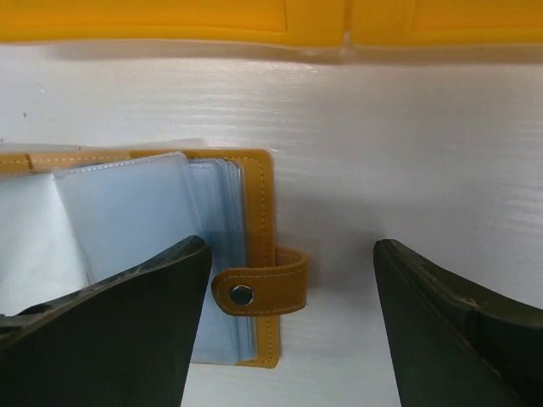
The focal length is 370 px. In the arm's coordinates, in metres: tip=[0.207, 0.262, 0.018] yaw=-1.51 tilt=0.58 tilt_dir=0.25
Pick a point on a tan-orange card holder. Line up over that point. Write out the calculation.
Tan-orange card holder: at (274, 275)
Where the gripper would land: (294, 238)
Offset right in the picture ≈ -0.005 m
Offset up in the picture ≈ -0.008 m
Picture right, in the arm's axes = (cos(yaw), sin(yaw)) = (cos(-1.51), sin(-1.51)) = (0.061, -0.998)
Picture up, in the arm's axes = (-sin(yaw), cos(yaw)) = (0.998, 0.061)
Move = offset right × picture right + offset up × picture up = -0.005 × (0.061, -0.998) + (-0.008) × (0.998, 0.061) = (-0.008, 0.005) m
Goal = tip + move = (0.207, 0.262) + (-0.008, 0.005) = (0.199, 0.267) m
Distance to move = √((-0.008)² + 0.005²) = 0.009 m
Lined up to begin with (within 0.02 m)? 0.009 < 0.02, so yes
